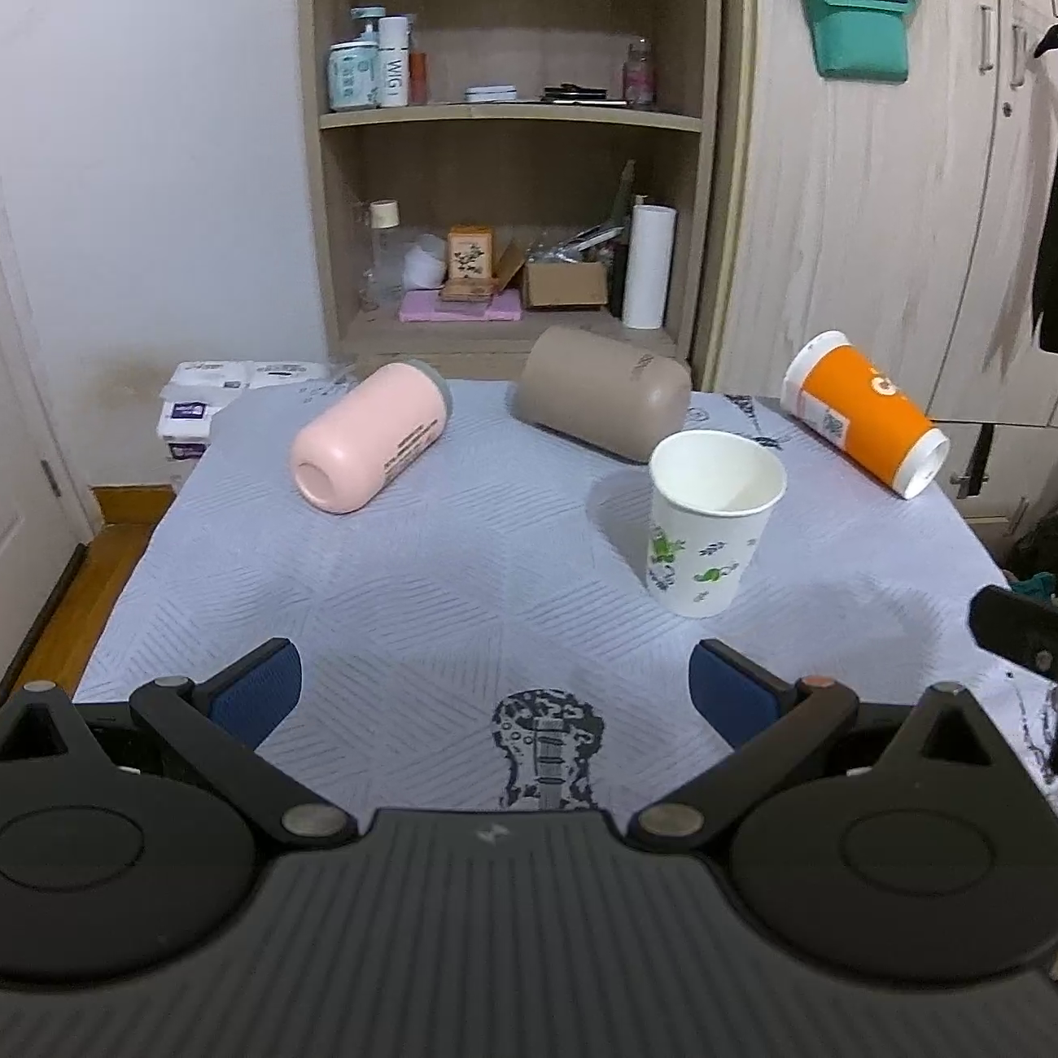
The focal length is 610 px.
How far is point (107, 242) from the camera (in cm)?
97.8
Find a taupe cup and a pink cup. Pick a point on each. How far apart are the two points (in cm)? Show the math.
Taupe cup: pixel (604, 391), depth ≈ 38.6 cm
Pink cup: pixel (372, 444), depth ≈ 35.3 cm
Gap in the image plane ≈ 14.8 cm
Depth gap = 38.6 - 35.3 = 3.3 cm
Straight-line distance = sqrt(gap in the image plane^2 + depth gap^2) = sqrt(14.8^2 + 3.3^2) = 15.2 cm
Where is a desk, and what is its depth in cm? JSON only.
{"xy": [449, 587], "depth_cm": 32.5}
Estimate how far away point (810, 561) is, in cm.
33.8
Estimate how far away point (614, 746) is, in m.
0.247
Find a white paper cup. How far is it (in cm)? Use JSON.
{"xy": [710, 530], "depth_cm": 26.2}
